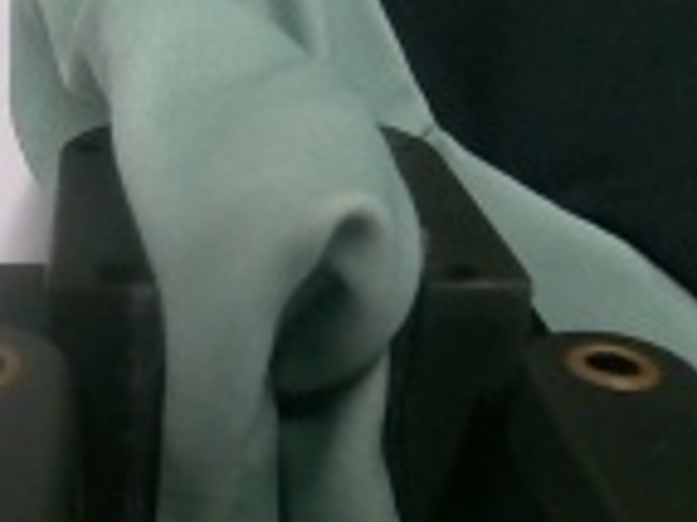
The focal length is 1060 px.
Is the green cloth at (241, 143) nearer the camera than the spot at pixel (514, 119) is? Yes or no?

yes

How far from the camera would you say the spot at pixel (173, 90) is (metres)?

0.096 m

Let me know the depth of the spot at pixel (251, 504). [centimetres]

8.9 cm

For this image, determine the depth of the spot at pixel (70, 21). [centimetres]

11.8 cm

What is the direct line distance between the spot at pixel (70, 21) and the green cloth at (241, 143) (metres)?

0.040 m

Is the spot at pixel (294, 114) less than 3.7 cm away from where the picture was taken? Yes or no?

no

